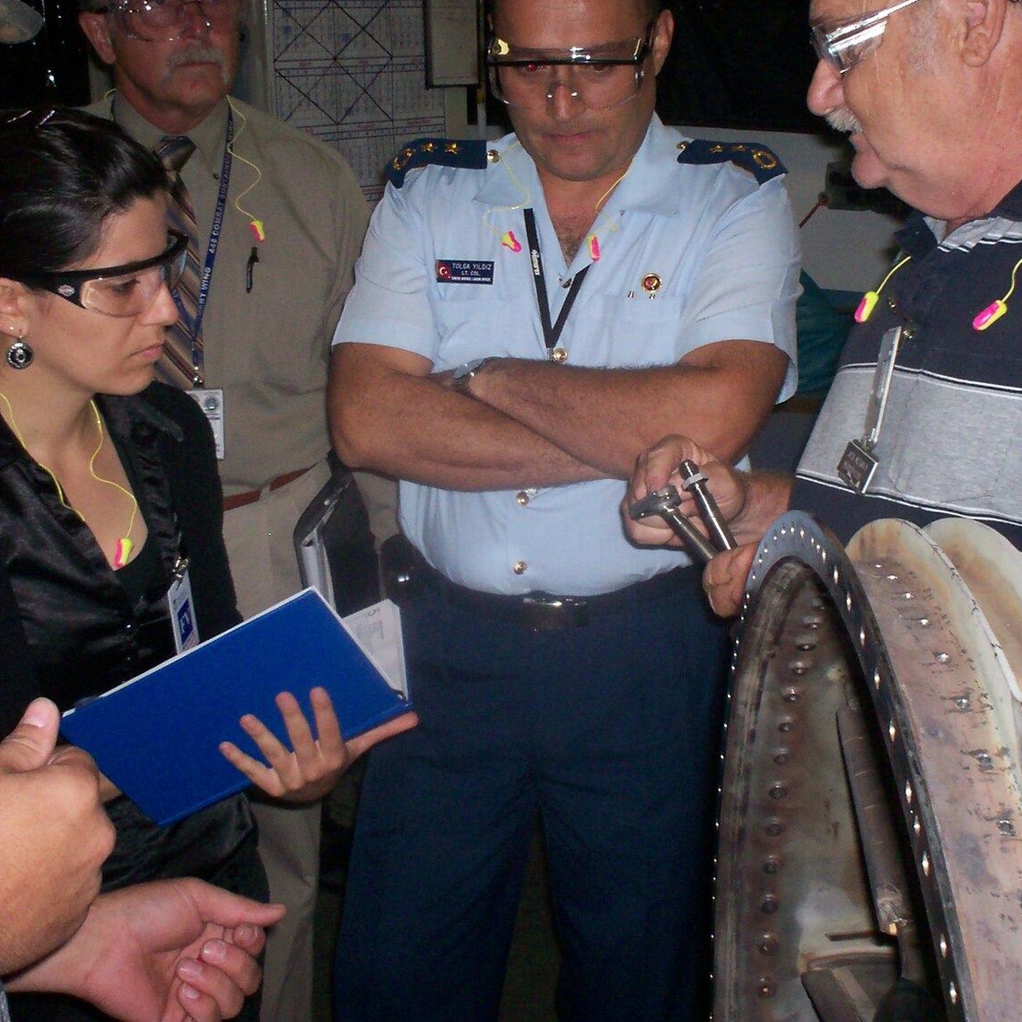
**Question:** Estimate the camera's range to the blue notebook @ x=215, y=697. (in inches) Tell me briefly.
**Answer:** The estimated depth of the blue notebook @ x=215, y=697 from the camera is 41.7 inches.

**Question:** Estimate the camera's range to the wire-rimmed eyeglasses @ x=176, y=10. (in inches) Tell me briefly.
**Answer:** The estimated depth of the wire-rimmed eyeglasses @ x=176, y=10 from the camera is 61.6 inches.

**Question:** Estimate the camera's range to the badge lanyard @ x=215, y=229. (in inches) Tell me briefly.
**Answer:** The estimated depth of the badge lanyard @ x=215, y=229 from the camera is 62.0 inches.

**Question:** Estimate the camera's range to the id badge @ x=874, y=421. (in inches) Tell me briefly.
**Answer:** The estimated depth of the id badge @ x=874, y=421 from the camera is 37.6 inches.

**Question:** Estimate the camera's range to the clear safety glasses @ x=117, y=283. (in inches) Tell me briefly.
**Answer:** The estimated depth of the clear safety glasses @ x=117, y=283 from the camera is 45.8 inches.

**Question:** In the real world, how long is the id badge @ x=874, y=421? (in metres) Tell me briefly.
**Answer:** The span of the id badge @ x=874, y=421 along its longest direction is 0.109 metres.

